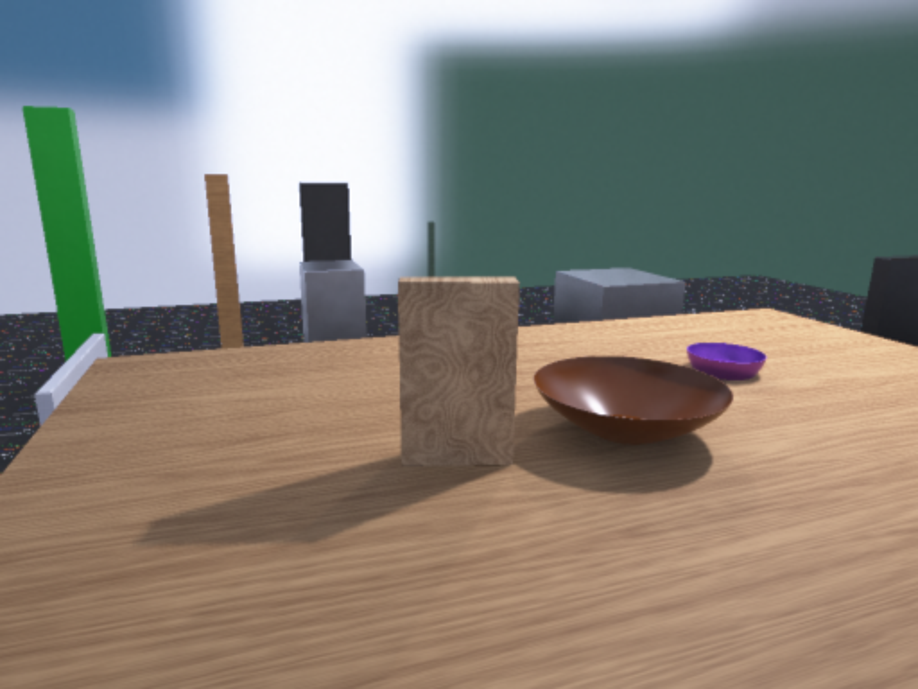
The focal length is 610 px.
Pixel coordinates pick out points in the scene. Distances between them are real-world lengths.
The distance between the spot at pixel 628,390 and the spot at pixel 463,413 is 31.4 cm.
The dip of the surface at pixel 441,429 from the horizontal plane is 90 deg.
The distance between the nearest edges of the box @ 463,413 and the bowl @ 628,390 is 5.1 cm.
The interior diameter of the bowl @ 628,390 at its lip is 25.1 cm.
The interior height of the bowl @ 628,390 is 6.5 cm.
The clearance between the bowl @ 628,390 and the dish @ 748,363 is 17.2 cm.
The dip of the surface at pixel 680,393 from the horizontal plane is 39 deg.
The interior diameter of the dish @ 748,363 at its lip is 12.8 cm.
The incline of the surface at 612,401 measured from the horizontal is 32 deg.
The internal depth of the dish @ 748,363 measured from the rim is 2.8 cm.
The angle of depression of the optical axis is 16 deg.
